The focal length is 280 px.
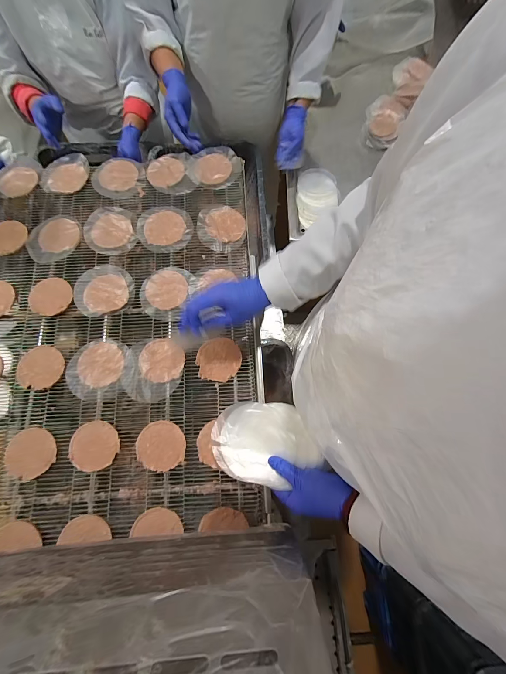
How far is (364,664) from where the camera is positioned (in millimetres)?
1169

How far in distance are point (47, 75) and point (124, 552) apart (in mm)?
1170

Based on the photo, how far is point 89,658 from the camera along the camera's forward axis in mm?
251

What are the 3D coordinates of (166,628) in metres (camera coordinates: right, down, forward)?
(-0.082, 0.276, 0.269)

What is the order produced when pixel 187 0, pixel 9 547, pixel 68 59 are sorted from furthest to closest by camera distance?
1. pixel 68 59
2. pixel 187 0
3. pixel 9 547

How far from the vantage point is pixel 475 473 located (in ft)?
0.363

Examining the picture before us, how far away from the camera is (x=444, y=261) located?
0.447 ft

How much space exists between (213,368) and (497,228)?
1.585ft

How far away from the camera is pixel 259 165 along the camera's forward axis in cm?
89.6

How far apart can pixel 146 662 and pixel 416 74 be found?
1.560m

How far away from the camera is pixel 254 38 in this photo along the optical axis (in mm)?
695

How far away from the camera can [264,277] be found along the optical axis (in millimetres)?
435

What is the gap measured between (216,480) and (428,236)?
50.1 cm

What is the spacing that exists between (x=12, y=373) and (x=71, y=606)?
1.421 feet

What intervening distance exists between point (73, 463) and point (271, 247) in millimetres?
946

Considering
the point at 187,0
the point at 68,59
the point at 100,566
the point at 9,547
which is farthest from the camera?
the point at 68,59

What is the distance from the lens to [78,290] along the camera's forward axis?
594 millimetres

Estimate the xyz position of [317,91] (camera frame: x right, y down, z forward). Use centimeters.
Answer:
(18.8, -71.5, 82.6)

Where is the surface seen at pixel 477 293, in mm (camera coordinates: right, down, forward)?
(90, -18, 114)

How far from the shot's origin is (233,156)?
674 mm

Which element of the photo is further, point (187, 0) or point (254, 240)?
point (254, 240)

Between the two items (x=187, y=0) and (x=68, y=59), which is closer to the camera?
(x=187, y=0)

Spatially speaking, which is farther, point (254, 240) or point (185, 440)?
point (254, 240)
